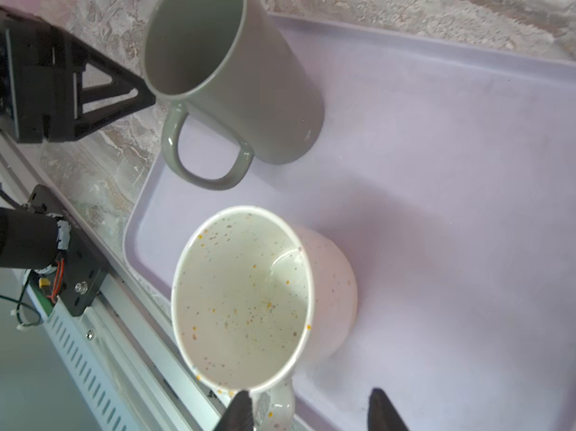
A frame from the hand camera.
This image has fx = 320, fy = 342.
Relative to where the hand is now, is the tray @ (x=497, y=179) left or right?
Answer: Right
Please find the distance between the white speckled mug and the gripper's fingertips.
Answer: About 158 millimetres
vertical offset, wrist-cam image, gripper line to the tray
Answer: Up 21 millimetres
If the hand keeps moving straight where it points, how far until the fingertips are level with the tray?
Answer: About 133 millimetres
